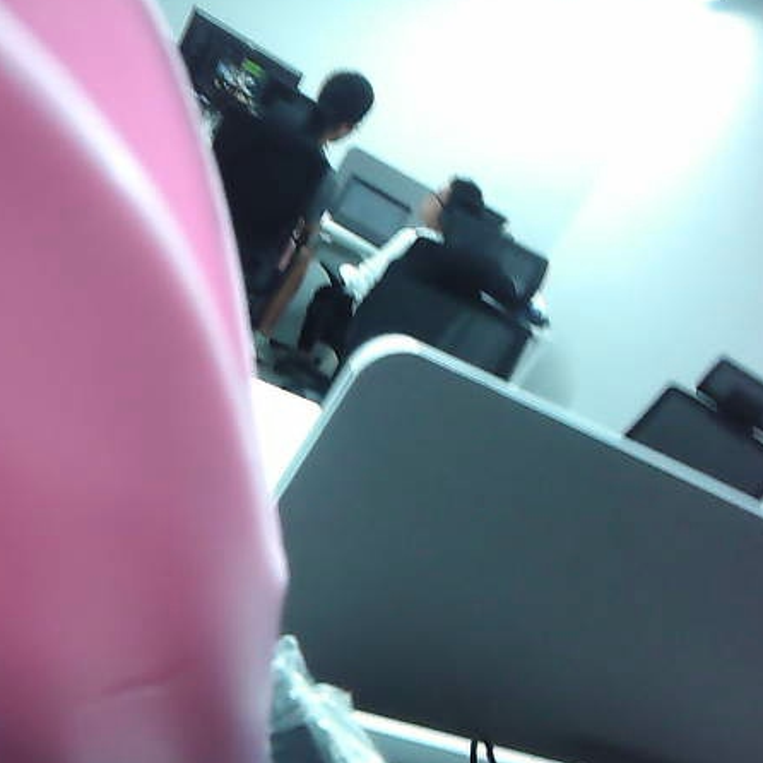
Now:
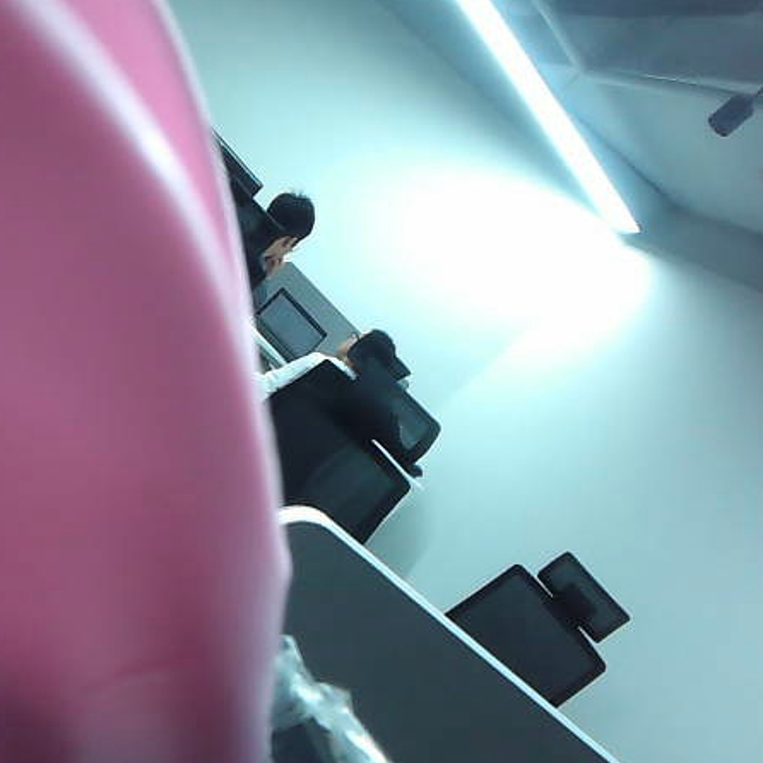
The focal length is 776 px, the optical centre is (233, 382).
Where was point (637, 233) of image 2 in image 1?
[725, 2]
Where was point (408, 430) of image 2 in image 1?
[515, 275]
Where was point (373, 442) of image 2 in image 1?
[482, 294]
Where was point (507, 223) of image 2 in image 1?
[578, 34]
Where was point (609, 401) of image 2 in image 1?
[737, 191]
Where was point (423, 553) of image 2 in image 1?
[569, 403]
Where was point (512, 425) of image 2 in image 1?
[635, 247]
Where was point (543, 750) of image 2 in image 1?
[708, 527]
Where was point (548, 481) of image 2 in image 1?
[688, 294]
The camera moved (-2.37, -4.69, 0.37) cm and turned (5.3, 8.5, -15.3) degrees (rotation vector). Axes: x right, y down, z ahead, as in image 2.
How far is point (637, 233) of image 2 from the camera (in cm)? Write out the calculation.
Match in image 1: (725, 2)
Lens distortion: small
With the camera's turn undone = (725, 2) rotated by (-5.3, -8.5, 15.3) degrees = (628, 224)
Parallax in x = 628 − 637 = -9 px, too small to triangulate
Estimated depth ≈ 350.9 cm
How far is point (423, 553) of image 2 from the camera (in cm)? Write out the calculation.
Match in image 1: (569, 403)
Lens distortion: small
With the camera's turn undone = (569, 403) rotated by (-5.3, -8.5, 15.3) degrees = (418, 542)
Parallax in y = 542 − 553 = -11 px
Pixels from centre = 542 − 382 = 160 px
Depth = (focal length × move down − pixels from centre × move ahead) / parallax = (776 × (-4.69) − 160 × 0.37) / (-11) = (-3639.44 − 59.2) / (-11) = -3698.64 / (-11) = 336.2 cm
